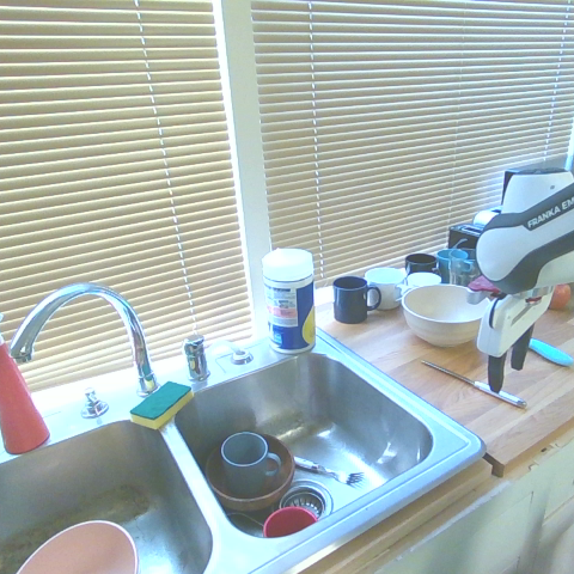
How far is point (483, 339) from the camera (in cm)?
68.6
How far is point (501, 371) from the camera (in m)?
0.733
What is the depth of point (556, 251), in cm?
49.8
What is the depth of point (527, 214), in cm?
52.6
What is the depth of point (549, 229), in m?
0.499
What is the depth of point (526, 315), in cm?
72.7
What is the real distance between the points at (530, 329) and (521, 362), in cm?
6.5
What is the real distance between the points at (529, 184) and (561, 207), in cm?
16.1
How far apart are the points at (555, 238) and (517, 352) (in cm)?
36.9
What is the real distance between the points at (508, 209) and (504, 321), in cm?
15.6
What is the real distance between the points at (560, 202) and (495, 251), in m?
0.098
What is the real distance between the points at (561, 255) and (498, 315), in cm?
18.0
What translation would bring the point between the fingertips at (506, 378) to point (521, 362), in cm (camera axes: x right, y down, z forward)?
3.3, -2.4, 1.4
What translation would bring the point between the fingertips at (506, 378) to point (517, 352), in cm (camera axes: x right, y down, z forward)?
2.4, -4.3, 1.3
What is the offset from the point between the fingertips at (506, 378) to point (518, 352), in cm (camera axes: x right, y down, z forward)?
2.6, -4.3, 1.2
